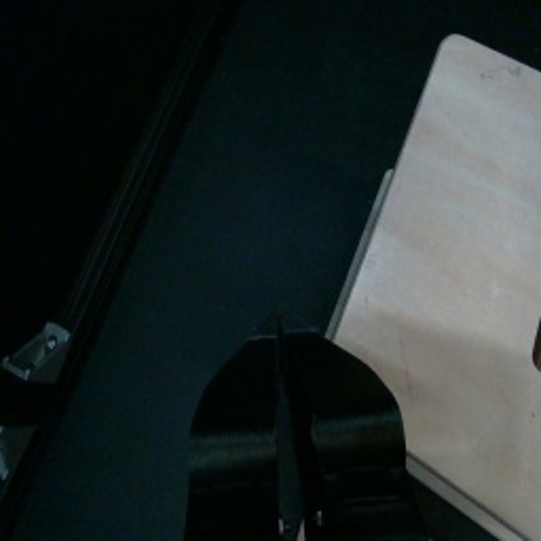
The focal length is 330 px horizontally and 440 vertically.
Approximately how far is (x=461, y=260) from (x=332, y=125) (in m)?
0.174

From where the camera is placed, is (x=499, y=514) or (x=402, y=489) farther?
(x=499, y=514)

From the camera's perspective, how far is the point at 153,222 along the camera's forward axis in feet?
0.905

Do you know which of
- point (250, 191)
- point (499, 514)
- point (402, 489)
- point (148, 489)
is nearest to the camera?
point (402, 489)

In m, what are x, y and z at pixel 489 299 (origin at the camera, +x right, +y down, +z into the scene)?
(0.098, 0.008, 0.143)

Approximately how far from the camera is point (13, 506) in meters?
0.225

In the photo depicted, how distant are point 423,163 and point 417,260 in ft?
0.126

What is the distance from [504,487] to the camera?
125 millimetres

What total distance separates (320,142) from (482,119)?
0.141 metres

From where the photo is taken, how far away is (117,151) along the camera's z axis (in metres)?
0.257

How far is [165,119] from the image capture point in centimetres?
28.4

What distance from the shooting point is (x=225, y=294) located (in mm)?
259

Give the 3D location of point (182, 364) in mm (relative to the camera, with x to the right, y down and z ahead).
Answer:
(-62, 52, 248)

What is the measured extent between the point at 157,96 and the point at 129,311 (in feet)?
0.461

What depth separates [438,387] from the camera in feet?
0.442

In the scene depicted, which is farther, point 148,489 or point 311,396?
point 148,489

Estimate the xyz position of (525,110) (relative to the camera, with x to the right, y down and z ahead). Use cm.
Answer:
(13.1, -6.1, 16.4)

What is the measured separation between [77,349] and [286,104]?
23.1cm

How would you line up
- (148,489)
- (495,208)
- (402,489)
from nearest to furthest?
1. (402,489)
2. (495,208)
3. (148,489)

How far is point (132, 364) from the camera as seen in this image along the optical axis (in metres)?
0.249

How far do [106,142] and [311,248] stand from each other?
168 millimetres

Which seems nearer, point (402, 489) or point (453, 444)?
point (402, 489)

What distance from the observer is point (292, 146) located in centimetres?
28.8
